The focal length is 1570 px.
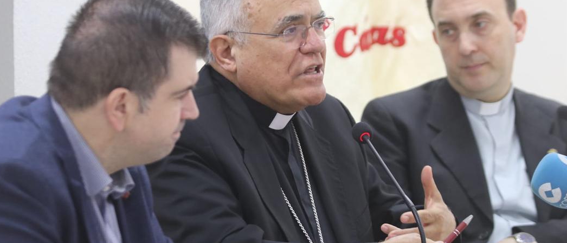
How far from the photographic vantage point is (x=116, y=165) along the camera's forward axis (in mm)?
3380

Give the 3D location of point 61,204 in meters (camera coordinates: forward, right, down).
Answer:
(3.08, -0.43, 0.16)

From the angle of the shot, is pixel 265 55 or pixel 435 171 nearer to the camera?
pixel 265 55

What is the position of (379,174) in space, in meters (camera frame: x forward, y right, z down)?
(6.30, 0.38, 0.21)

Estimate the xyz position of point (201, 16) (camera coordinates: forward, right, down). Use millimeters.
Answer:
(5195, -269, -348)

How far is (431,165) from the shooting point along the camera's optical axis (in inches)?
253

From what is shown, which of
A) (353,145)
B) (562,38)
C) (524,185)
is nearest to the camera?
(353,145)

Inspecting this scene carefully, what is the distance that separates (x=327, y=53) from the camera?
827 centimetres

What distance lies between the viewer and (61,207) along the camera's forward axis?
10.1 feet

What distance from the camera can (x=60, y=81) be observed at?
3.21m

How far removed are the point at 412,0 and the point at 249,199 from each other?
499 cm

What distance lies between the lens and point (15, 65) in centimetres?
534

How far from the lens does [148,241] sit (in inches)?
141

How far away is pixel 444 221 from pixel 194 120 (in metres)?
0.90

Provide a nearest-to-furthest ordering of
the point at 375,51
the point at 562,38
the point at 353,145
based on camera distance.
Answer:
the point at 353,145 < the point at 375,51 < the point at 562,38

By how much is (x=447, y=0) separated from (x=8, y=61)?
86.6 inches

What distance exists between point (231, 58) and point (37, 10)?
83cm

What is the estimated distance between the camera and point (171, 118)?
3.40 metres

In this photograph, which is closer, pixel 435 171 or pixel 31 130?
pixel 31 130

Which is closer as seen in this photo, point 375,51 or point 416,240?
point 416,240

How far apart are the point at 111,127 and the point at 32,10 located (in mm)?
2272

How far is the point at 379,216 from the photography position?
5.52 m

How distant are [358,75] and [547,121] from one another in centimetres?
222
